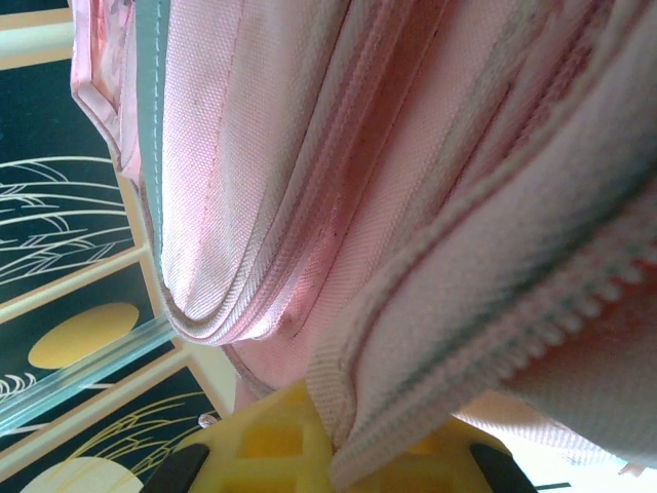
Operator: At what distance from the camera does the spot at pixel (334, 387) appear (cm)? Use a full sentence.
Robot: The range from the camera to the spot at pixel (334, 387) is 6.0 centimeters.
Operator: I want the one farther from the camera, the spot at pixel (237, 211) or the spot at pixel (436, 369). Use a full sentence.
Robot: When the spot at pixel (237, 211) and the spot at pixel (436, 369) are compared by camera distance, the farther is the spot at pixel (237, 211).
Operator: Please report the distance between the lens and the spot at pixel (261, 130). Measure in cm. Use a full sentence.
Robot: The distance from the camera to the spot at pixel (261, 130) is 7.9 centimeters.
